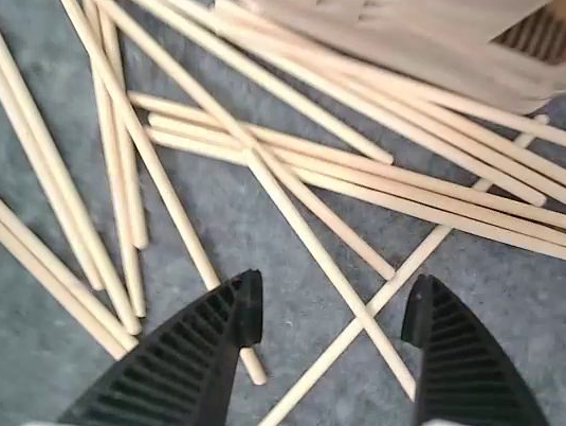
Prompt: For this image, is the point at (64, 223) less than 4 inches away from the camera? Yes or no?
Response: no

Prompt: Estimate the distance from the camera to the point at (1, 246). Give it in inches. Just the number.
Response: 8.3

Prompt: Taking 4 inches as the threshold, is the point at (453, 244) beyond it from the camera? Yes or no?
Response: yes

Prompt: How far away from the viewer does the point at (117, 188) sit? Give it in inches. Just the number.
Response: 8.0

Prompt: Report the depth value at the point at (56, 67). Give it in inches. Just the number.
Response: 8.0

